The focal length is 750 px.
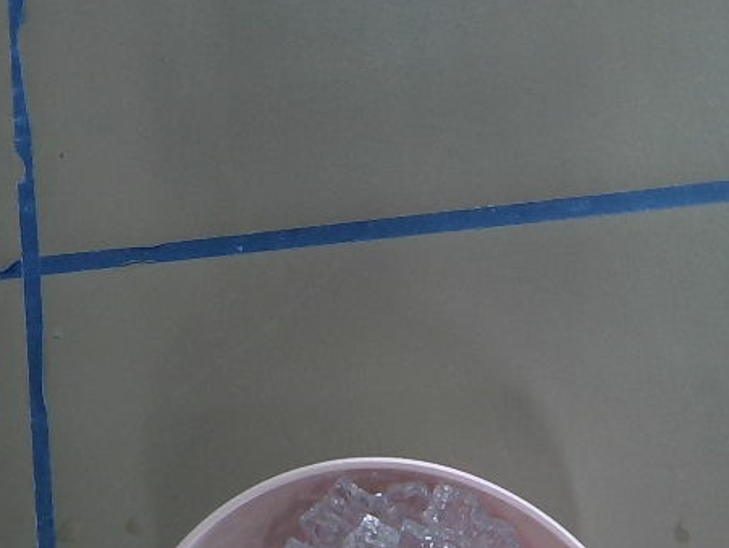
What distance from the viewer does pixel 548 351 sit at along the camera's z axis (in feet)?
1.216

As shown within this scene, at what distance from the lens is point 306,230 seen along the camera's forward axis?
0.382 metres

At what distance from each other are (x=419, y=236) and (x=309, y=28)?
123mm

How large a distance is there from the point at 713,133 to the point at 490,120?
10.6 centimetres

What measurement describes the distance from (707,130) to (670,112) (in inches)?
0.76

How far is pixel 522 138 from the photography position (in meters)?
0.376

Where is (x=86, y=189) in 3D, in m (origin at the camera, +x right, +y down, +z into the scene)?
(-0.148, -0.045, 0.391)

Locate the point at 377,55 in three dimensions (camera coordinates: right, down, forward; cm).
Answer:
(0.7, -11.2, 38.3)

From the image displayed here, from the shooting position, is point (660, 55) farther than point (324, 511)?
Yes

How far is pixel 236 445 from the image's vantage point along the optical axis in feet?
1.243

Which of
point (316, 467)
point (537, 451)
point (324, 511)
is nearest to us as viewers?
point (316, 467)

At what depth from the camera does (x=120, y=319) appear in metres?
0.386

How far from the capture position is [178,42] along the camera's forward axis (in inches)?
15.37

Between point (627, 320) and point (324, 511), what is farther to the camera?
point (627, 320)

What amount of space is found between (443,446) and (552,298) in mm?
90

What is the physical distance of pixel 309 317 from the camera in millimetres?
379

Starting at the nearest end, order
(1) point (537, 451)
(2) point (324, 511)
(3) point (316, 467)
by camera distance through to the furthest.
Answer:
(3) point (316, 467) → (2) point (324, 511) → (1) point (537, 451)

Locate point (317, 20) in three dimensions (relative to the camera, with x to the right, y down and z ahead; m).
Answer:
(-0.024, -0.132, 0.385)

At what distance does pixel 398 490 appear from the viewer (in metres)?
0.333

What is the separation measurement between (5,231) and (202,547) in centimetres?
21.0

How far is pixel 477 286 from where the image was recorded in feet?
1.228

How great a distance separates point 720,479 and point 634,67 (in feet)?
0.660

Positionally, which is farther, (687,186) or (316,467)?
(687,186)
